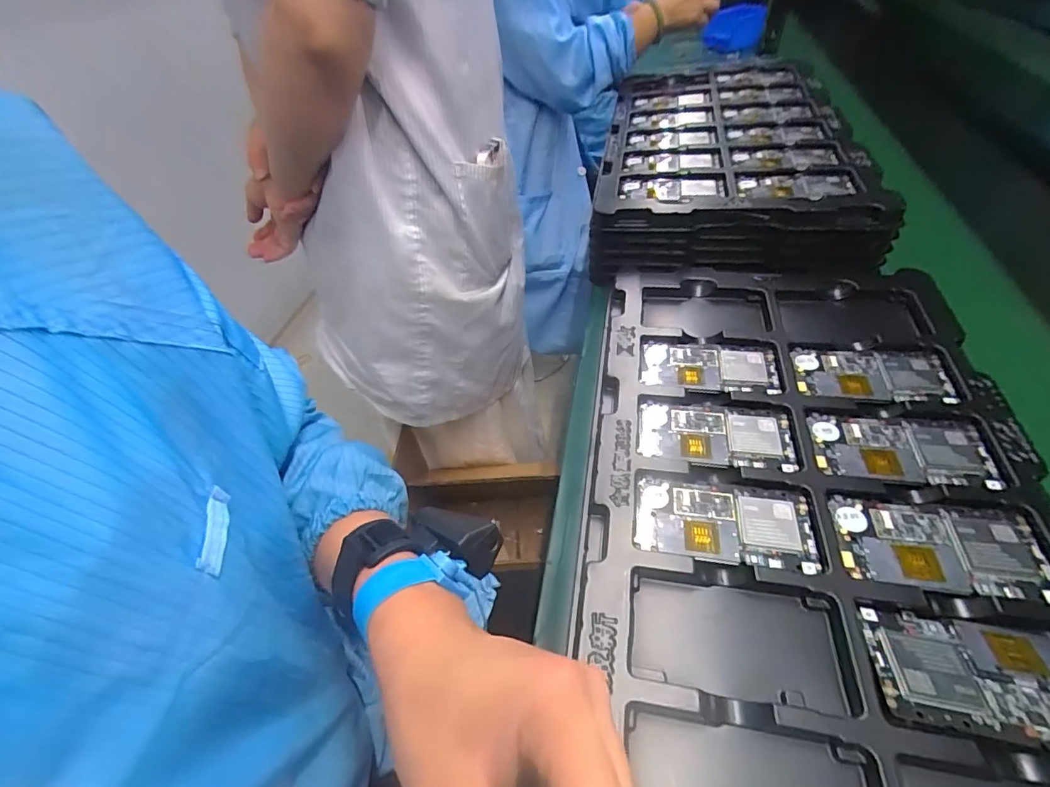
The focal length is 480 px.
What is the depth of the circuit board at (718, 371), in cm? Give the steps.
Edges: (640, 363), (777, 372)
Physical size ≈ 13.6 cm
Apparent size = √((777 − 640)² + (372 − 363)²) = 137 px
Depth = focal length × physical size / apparent size = 480 × 13.6 / 137 = 47.6 cm
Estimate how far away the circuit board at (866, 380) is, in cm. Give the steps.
Edges: (794, 374), (952, 381)
Physical size ≈ 14.7 cm
Apparent size = √((952 − 794)² + (381 − 374)²) = 158 px
Depth = focal length × physical size / apparent size = 480 × 14.7 / 158 = 44.7 cm
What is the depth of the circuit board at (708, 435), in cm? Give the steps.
Edges: (637, 427), (793, 443)
Physical size ≈ 13.7 cm
Apparent size = √((793 − 637)² + (443 − 427)²) = 157 px
Depth = focal length × physical size / apparent size = 480 × 13.7 / 157 = 41.9 cm
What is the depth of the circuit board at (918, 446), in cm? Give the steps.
Edges: (812, 445), (992, 457)
Physical size ≈ 14.6 cm
Apparent size = √((992 − 812)² + (457 − 445)²) = 180 px
Depth = focal length × physical size / apparent size = 480 × 14.6 / 180 = 38.9 cm
